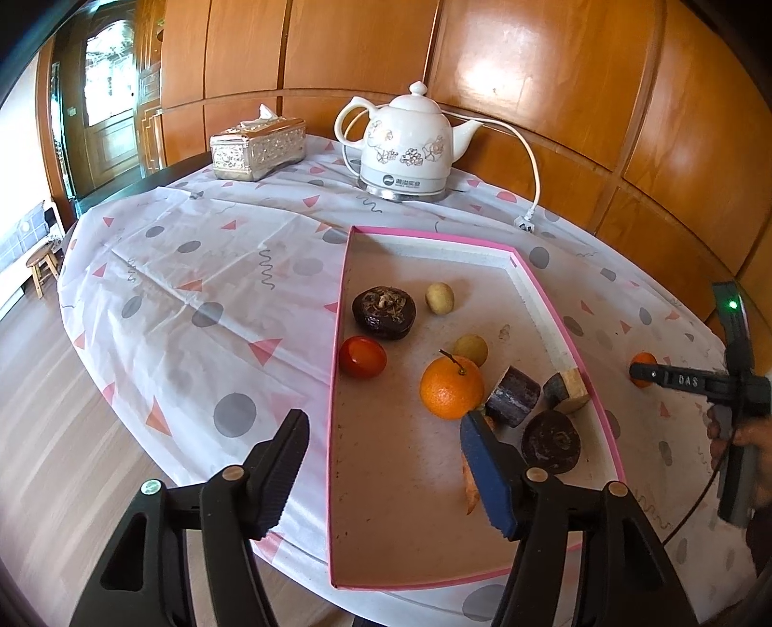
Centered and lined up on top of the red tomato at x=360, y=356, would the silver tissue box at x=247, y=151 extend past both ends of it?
yes
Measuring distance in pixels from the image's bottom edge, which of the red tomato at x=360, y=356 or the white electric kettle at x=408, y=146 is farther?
the white electric kettle
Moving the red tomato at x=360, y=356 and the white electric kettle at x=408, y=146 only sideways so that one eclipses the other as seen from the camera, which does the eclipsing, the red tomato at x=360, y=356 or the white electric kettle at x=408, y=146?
the red tomato
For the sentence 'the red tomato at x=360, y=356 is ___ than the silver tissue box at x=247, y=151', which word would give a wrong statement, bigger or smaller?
bigger
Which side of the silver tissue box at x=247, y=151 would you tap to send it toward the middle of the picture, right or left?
left
